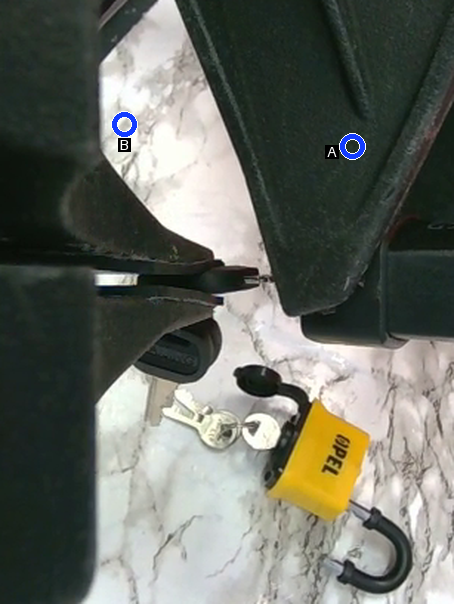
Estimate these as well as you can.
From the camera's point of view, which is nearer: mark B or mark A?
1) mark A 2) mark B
1) mark A
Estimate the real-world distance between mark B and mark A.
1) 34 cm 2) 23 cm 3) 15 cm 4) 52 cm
1) 34 cm
